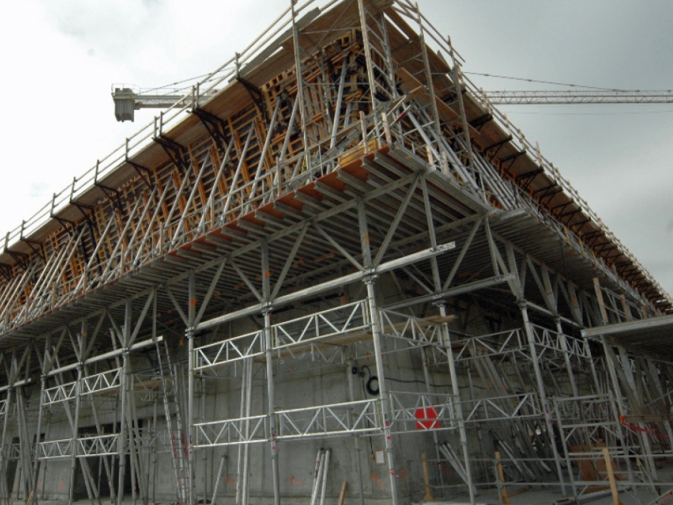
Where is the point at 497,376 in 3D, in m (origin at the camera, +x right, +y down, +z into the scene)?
(4.95, 3.81, 17.09)

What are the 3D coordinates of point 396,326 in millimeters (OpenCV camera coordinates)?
(1314, 1650, 12107)

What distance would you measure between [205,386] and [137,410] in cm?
443

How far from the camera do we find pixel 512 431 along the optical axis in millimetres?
17976

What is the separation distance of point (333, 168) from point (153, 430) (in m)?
13.4

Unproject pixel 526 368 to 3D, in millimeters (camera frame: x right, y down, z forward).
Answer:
(6827, 4183, 20104)

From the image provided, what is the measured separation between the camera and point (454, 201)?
12.8m

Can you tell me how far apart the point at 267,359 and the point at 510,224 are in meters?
6.90

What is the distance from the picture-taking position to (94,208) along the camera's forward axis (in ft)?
75.2

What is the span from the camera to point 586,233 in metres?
26.5

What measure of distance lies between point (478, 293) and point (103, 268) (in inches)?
598

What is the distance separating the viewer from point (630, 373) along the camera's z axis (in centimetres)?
1410

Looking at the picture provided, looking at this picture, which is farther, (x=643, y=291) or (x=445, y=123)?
(x=643, y=291)

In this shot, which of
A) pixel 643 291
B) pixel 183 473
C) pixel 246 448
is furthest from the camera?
pixel 643 291

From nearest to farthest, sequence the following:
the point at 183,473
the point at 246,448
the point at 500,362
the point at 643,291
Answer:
the point at 246,448
the point at 183,473
the point at 500,362
the point at 643,291

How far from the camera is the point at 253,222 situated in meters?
12.6

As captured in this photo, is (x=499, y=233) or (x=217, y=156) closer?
(x=499, y=233)

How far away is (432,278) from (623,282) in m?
14.6

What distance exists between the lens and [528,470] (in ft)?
55.6

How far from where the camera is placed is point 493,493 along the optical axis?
50.7 ft

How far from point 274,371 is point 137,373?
14.7 ft

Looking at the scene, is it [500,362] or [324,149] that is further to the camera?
[500,362]

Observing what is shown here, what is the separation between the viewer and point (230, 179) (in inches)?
695
